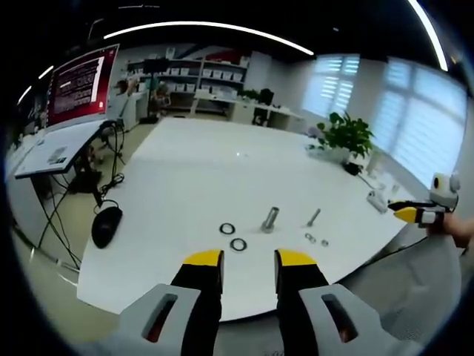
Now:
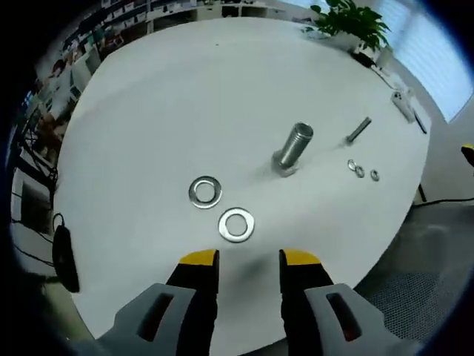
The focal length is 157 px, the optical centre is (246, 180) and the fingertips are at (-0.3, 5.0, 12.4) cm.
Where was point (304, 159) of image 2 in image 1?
[279, 227]
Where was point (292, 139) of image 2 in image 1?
[270, 212]
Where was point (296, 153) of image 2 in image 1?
[272, 220]
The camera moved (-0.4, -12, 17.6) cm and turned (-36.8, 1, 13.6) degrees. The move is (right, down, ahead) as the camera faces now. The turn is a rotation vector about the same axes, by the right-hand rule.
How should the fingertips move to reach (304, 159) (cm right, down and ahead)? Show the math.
In image 1: (279, 227)
Lens distortion: too large to triangulate
Depth ≈ 19.2 cm
Right of the camera ≈ 7.5 cm
Down from the camera ≈ -2.8 cm
Offset = (right, down, depth) − fingertips = (7.5, -2.8, 19.2) − (-0.3, 5.0, 12.4) = (7.8, -7.8, 6.8) cm
Between the fingers? no
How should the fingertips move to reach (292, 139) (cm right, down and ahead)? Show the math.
In image 1: (270, 212)
Lens distortion: too large to triangulate
Depth ≈ 13.2 cm
Right of the camera ≈ 4.1 cm
Down from the camera ≈ -3.7 cm
Offset = (right, down, depth) − fingertips = (4.1, -3.7, 13.2) − (-0.3, 5.0, 12.4) = (4.4, -8.7, 0.8) cm
Between the fingers? no
